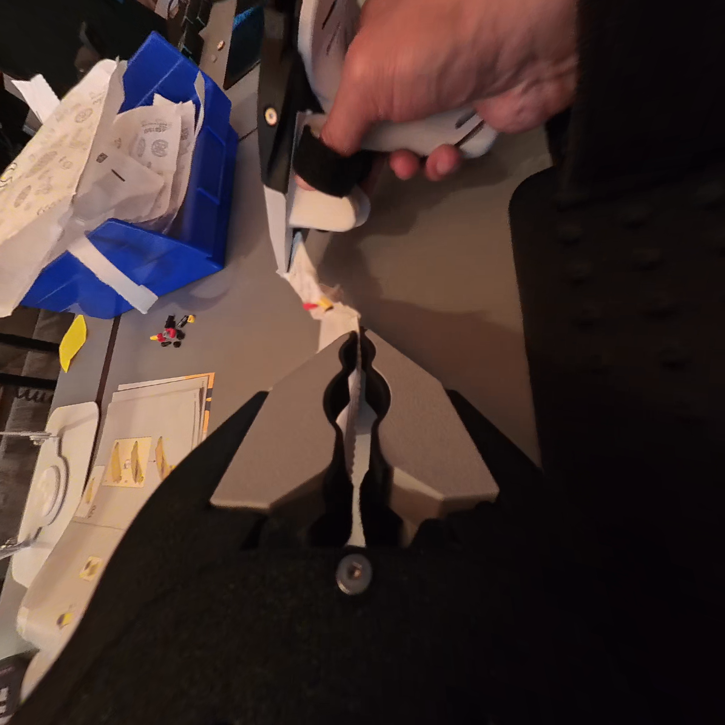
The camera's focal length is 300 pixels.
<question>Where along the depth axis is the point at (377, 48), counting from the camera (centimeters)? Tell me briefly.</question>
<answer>The estimated depth of the point at (377, 48) from the camera is 12.6 cm.</answer>
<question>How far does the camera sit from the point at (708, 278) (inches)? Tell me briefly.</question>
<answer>In this image, the depth of the point at (708, 278) is roughly 4.7 in.</answer>
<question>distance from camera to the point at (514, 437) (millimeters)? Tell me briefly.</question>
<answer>The camera sees the point at (514, 437) at a depth of 157 mm.</answer>
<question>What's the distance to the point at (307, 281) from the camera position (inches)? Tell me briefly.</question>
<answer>The point at (307, 281) sits 8.3 in from the camera.</answer>
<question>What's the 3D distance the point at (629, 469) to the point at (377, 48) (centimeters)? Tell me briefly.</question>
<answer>distance from the point at (629, 469) to the point at (377, 48) is roughly 19.7 cm</answer>
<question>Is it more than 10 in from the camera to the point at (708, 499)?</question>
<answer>No.</answer>
